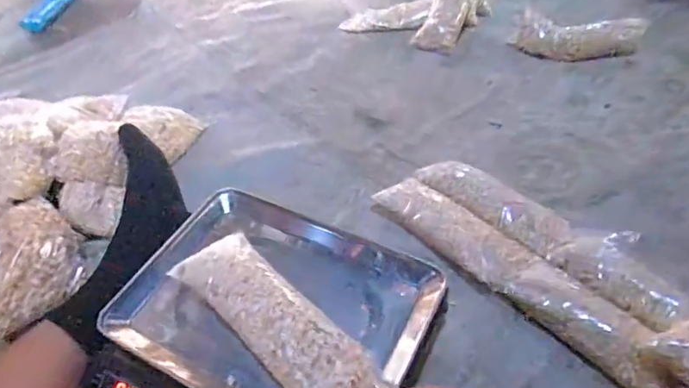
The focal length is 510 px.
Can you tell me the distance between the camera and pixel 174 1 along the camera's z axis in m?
1.32

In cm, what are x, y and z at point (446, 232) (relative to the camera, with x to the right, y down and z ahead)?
(14.2, 5.3, 70.1)

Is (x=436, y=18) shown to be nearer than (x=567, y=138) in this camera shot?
No

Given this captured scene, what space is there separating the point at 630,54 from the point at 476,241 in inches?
25.81

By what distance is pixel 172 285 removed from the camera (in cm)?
59.0

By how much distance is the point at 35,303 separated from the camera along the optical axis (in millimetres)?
662

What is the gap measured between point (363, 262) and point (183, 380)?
0.24m

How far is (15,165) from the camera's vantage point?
0.74m

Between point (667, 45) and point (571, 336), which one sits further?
point (667, 45)

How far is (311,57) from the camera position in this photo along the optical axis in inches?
43.54

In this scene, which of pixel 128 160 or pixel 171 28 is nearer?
pixel 128 160

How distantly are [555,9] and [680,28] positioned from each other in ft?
0.96

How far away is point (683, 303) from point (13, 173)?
91.4cm

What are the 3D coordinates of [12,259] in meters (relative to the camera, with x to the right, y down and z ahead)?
(-0.420, 0.084, 0.644)

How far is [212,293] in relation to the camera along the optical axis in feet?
1.75

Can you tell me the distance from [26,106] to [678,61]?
124.1 centimetres

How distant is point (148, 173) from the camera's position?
0.75m

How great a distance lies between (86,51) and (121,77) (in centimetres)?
15.4

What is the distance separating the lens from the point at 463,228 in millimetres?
704

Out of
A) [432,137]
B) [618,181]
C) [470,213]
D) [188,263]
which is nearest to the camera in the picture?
[188,263]

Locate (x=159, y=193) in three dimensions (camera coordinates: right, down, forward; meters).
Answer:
(-0.272, 0.000, 0.750)

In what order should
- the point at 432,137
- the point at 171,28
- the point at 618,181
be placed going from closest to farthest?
the point at 618,181 → the point at 432,137 → the point at 171,28

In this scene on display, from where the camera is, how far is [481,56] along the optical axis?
1061mm
